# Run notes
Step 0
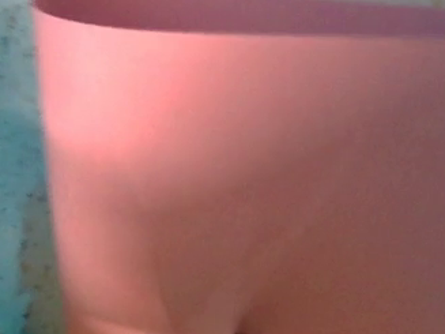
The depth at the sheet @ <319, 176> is 3 in.
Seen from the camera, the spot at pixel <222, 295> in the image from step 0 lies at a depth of 4 in.
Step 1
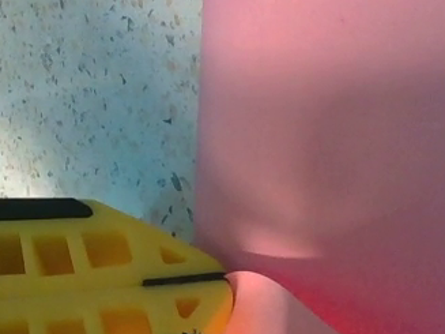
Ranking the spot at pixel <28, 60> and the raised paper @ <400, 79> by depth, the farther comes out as the spot at pixel <28, 60>.
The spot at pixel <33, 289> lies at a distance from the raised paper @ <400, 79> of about 3 in.
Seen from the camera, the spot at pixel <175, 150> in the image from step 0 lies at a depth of 4 in.
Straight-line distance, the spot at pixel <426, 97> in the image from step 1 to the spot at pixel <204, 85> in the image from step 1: 2 in.
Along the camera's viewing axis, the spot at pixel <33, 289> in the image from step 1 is 4 in out.
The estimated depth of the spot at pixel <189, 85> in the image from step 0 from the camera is 3 in.
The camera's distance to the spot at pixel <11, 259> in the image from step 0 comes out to 5 in.
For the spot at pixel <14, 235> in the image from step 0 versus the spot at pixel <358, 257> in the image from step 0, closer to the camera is the spot at pixel <358, 257> in the image from step 0.
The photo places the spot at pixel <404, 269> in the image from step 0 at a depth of 3 in.
